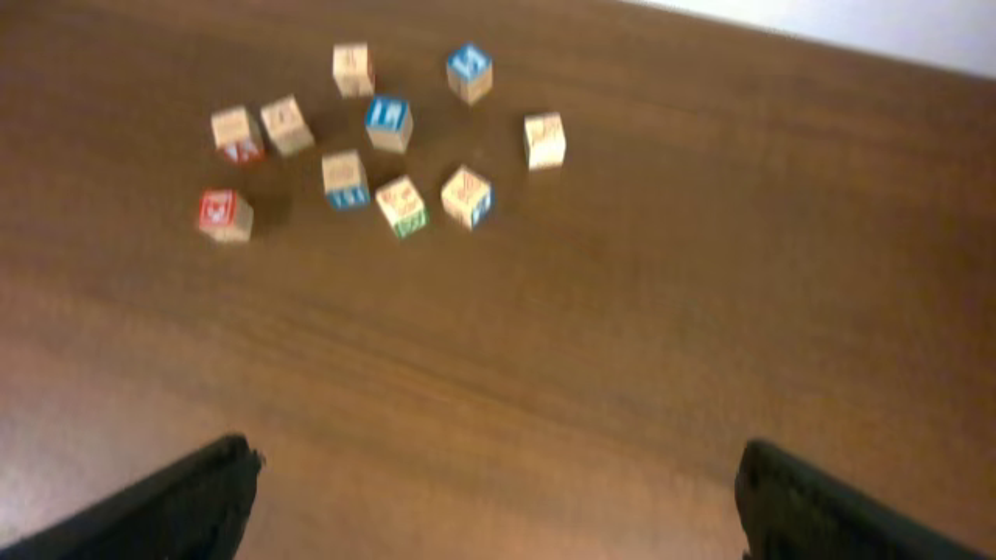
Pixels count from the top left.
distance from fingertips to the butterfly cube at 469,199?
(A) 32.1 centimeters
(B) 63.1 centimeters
A
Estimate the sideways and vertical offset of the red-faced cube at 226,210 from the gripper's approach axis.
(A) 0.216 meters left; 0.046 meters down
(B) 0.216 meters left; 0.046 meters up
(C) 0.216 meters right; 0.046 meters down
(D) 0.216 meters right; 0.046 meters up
A
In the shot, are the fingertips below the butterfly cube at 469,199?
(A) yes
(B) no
A
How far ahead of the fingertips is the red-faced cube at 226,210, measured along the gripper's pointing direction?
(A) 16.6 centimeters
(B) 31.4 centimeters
B
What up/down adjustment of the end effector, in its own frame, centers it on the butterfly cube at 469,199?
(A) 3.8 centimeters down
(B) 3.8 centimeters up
A
